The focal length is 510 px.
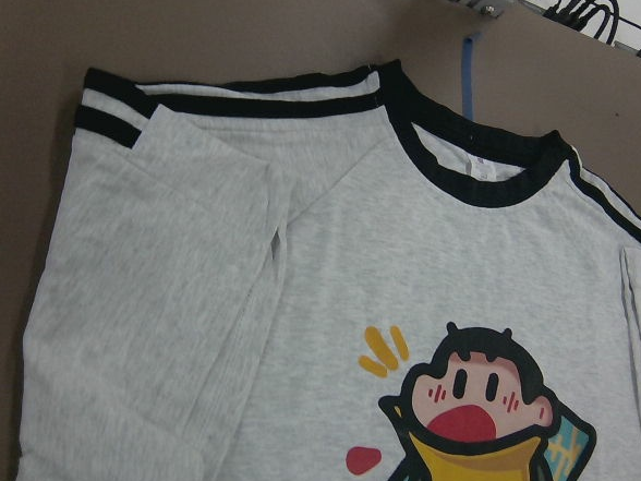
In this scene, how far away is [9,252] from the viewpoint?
9.74 inches

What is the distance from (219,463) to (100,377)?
0.074 metres

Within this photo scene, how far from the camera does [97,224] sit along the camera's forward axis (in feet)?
0.869

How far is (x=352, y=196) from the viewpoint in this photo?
1.092 ft

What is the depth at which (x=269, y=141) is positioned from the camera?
317 millimetres

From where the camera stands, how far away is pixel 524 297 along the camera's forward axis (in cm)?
37.6

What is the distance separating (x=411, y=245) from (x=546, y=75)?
22.9cm

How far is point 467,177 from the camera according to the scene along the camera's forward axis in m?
0.376

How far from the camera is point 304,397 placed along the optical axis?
289 millimetres

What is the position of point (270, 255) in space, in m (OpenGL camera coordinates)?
(-0.029, -0.009, -0.299)

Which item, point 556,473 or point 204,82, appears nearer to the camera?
point 204,82

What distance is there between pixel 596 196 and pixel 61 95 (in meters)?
0.409

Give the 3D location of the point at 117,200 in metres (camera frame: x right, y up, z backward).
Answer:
(-0.108, 0.021, -0.272)

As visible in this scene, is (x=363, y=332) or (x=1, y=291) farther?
(x=363, y=332)

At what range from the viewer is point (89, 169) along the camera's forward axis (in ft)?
0.882

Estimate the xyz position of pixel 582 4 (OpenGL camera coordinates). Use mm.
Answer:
(293, 264, -561)

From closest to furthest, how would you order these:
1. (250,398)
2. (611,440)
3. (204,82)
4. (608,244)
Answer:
(250,398)
(204,82)
(611,440)
(608,244)

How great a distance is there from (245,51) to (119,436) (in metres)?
0.235

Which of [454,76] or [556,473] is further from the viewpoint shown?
[454,76]

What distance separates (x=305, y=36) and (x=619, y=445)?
1.264 ft

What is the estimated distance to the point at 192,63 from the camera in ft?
1.017

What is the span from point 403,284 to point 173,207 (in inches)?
6.01

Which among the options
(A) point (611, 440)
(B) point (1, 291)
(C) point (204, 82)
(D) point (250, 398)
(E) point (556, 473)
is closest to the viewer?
(B) point (1, 291)
